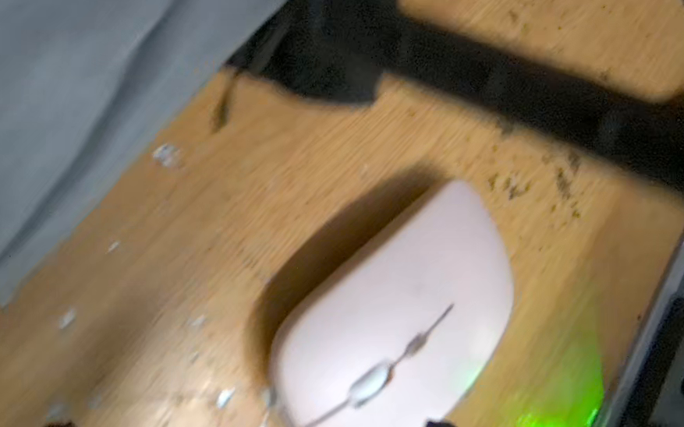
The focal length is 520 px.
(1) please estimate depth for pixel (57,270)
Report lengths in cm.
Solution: Somewhere near 13 cm.
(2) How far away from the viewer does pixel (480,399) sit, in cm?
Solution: 23 cm.
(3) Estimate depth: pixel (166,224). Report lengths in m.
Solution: That's 0.15 m.
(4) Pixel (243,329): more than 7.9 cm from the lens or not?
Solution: Yes
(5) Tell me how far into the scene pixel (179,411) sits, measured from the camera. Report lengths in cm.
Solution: 15 cm or so.
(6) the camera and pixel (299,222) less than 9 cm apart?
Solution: No
